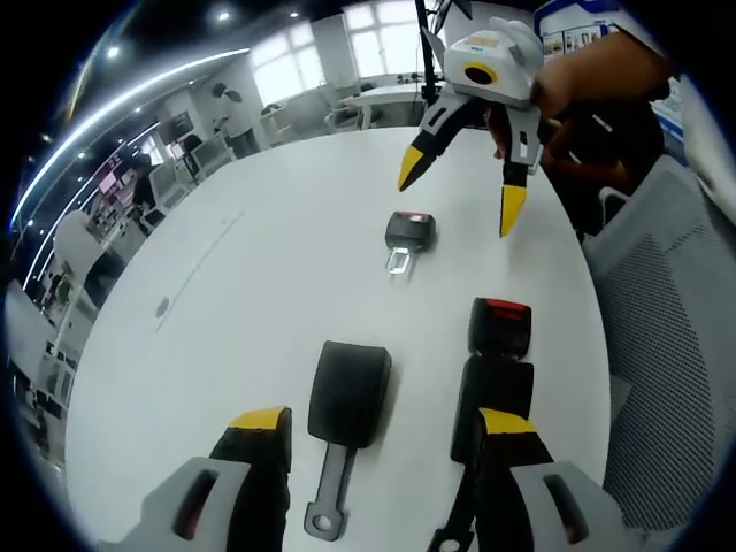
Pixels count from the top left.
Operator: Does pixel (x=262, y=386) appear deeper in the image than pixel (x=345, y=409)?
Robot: Yes.
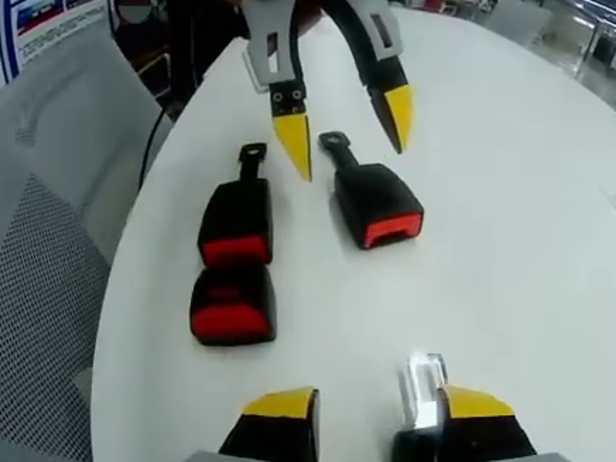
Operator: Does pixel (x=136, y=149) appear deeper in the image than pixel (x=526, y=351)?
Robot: Yes.
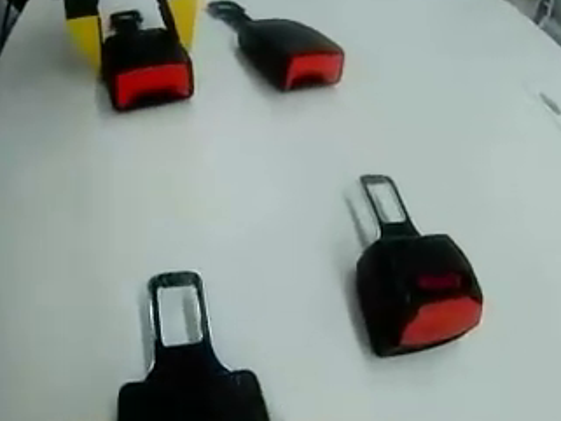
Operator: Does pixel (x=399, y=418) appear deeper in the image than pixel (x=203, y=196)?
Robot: No.
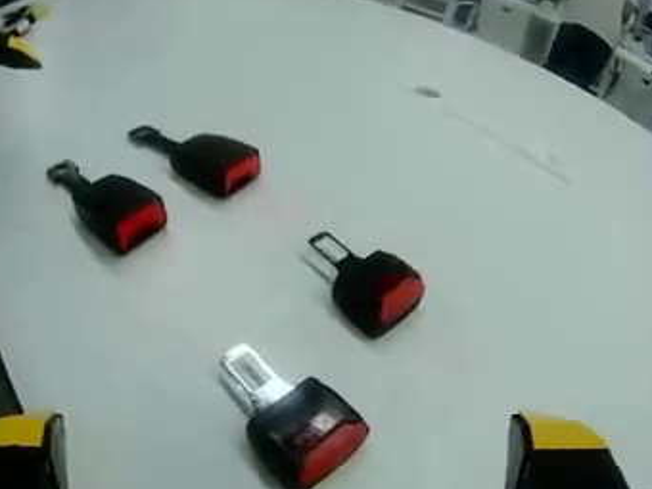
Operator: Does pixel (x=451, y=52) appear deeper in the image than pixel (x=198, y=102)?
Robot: Yes.
